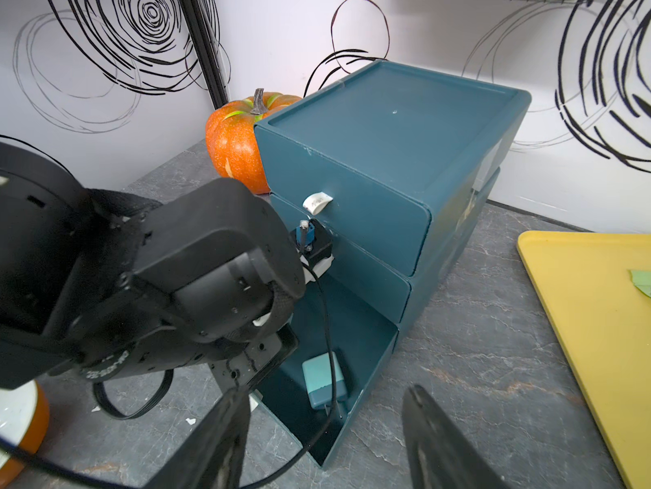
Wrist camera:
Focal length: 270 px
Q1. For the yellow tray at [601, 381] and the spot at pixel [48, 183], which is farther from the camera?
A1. yellow tray at [601, 381]

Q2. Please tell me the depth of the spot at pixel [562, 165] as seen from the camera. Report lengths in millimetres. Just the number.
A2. 446

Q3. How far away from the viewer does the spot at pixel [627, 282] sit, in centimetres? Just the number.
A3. 38.0

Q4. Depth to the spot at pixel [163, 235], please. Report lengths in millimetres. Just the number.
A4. 126

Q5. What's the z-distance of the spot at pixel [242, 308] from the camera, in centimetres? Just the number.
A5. 13.9

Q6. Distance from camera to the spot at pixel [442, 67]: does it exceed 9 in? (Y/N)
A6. Y

